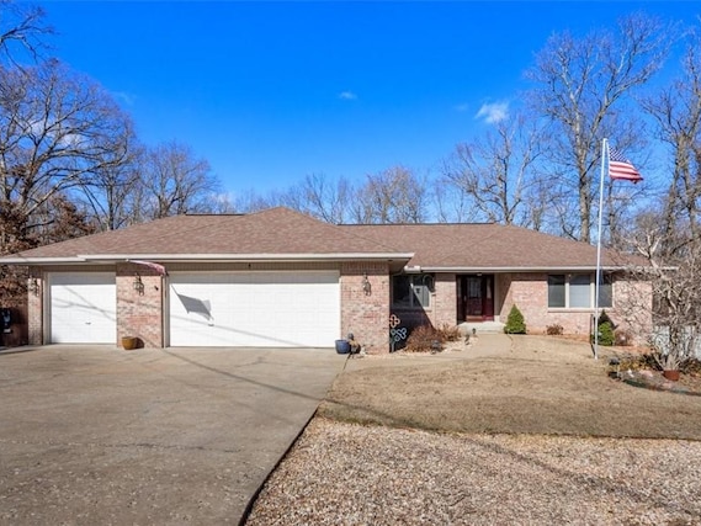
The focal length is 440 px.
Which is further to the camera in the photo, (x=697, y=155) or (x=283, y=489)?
(x=697, y=155)

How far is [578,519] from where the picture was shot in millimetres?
3813

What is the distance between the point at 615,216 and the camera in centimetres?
2823

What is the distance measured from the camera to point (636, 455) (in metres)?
5.34

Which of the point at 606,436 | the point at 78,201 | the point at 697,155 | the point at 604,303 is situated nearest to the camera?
the point at 606,436

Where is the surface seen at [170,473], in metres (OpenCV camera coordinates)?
(-1.78, 2.08, 4.31)

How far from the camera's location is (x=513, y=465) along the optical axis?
490 centimetres

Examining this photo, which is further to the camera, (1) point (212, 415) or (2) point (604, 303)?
(2) point (604, 303)

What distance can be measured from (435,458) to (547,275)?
13541 mm

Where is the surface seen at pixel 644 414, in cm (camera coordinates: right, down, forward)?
(447, 231, 691)

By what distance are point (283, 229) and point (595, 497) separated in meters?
11.0

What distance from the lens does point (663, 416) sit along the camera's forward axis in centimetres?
683

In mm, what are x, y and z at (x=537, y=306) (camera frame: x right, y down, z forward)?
(6945, 1606, 16748)

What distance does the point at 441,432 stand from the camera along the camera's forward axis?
5.88 metres

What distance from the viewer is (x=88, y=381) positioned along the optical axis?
857 cm

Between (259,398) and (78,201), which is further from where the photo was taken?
(78,201)

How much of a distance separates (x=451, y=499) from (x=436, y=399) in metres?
3.52

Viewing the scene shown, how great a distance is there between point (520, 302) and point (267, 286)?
9.68 m

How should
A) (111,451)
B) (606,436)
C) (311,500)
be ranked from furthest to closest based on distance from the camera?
(606,436), (111,451), (311,500)

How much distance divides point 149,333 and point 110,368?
8.73 ft

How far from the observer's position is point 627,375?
9.54 m

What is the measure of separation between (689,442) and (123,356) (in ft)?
38.2

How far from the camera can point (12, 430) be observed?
18.2ft
